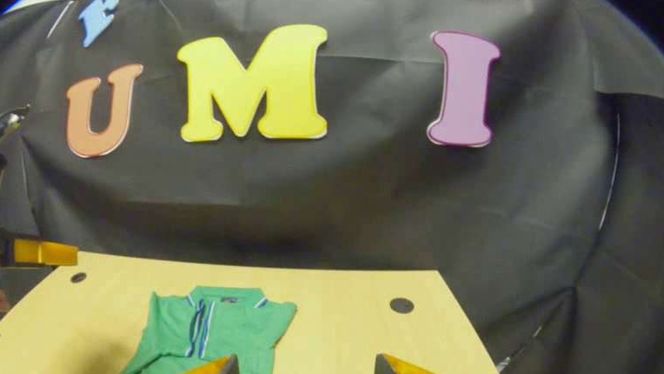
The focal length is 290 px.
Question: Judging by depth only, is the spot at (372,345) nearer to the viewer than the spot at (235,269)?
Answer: Yes

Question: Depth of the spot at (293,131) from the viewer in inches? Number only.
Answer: 23.2

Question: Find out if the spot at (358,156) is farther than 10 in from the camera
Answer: Yes

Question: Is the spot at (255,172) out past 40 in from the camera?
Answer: No

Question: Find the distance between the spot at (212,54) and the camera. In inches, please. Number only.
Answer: 21.5

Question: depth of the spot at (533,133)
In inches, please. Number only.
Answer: 20.7

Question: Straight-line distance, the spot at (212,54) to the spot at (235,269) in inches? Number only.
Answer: 24.0

